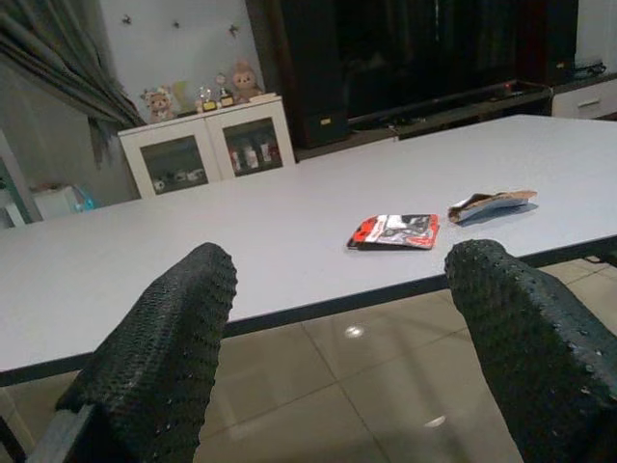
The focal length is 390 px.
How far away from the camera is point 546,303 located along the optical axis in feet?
0.226

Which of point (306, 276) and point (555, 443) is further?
point (306, 276)

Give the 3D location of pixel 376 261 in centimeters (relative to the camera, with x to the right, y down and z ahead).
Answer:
(6.7, 3.3, 40.7)

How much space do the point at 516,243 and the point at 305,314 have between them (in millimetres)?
222

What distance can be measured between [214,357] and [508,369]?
0.060 metres

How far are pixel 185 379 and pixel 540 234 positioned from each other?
1.373 feet

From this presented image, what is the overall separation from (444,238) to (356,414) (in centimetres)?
82.3

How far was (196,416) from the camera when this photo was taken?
0.073 metres

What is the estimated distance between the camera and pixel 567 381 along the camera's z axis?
6.0 cm

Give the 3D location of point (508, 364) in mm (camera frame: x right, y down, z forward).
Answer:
(38, 26, 75)

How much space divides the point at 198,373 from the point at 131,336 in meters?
0.016

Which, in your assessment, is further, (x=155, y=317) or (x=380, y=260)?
(x=380, y=260)

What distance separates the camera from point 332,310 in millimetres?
360

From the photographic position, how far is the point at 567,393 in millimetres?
60

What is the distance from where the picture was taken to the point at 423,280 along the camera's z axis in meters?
0.359

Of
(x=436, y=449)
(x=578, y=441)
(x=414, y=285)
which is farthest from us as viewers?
(x=436, y=449)

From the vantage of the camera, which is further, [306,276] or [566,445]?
[306,276]

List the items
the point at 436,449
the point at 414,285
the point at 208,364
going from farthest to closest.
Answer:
the point at 436,449
the point at 414,285
the point at 208,364

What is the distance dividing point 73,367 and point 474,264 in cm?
38.3

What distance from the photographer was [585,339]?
61mm

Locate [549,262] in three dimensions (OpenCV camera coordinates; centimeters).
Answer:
(22.3, 3.1, 36.8)

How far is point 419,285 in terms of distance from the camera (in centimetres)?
36.0

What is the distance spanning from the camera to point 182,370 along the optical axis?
0.068 meters
